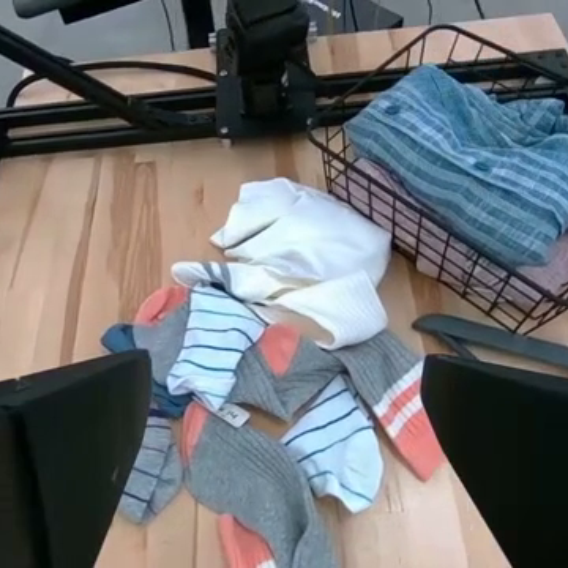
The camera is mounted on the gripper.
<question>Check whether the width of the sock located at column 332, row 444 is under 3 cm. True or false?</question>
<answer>False.</answer>
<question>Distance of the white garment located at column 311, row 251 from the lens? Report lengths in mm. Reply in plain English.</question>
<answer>The white garment located at column 311, row 251 sits 507 mm from the camera.</answer>
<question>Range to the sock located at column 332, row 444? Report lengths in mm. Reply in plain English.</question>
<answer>The depth of the sock located at column 332, row 444 is 441 mm.</answer>
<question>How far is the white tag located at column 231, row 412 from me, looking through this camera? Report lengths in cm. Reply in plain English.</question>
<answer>From the lens, the white tag located at column 231, row 412 is about 46.4 cm away.</answer>
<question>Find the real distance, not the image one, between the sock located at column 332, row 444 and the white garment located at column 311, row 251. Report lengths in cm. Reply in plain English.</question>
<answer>The vector from the sock located at column 332, row 444 to the white garment located at column 311, row 251 has a length of 18.2 cm.</answer>
